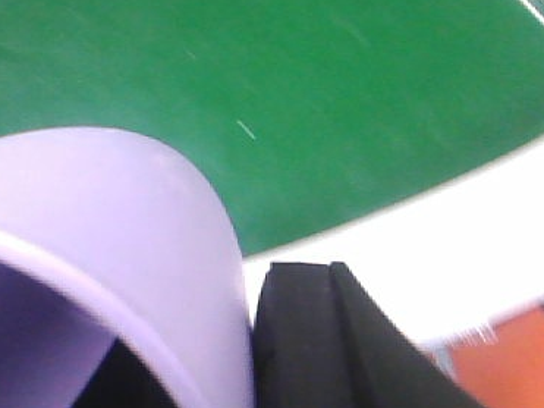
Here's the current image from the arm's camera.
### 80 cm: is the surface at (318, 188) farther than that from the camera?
no

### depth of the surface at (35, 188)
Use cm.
about 9.3 cm

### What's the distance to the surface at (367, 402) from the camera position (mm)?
about 89 mm

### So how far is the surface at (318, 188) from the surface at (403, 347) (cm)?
about 31.5 cm

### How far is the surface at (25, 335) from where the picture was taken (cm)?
about 15.5 cm

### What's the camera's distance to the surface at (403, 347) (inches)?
about 3.8 in

